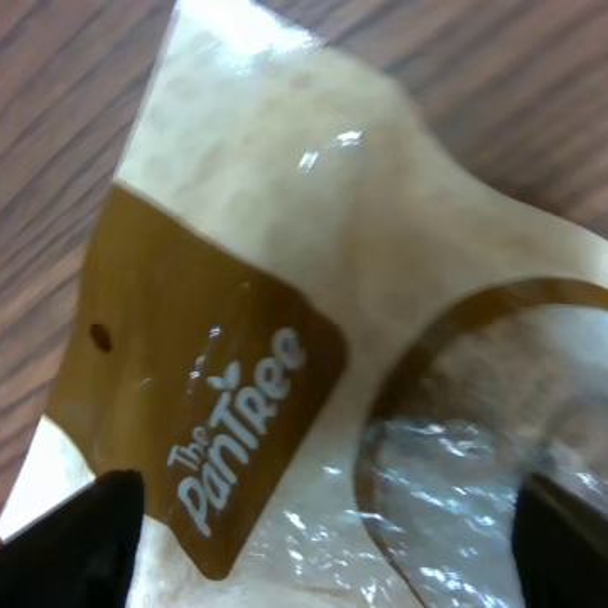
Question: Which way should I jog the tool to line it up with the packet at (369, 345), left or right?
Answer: right

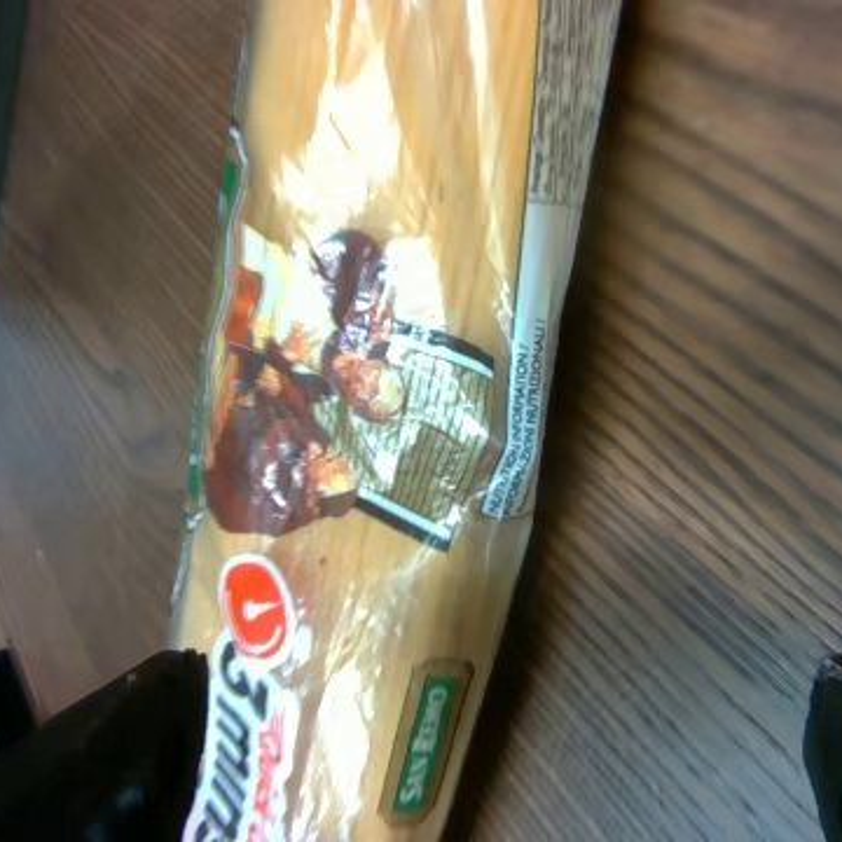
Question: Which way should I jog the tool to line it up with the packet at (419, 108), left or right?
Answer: left

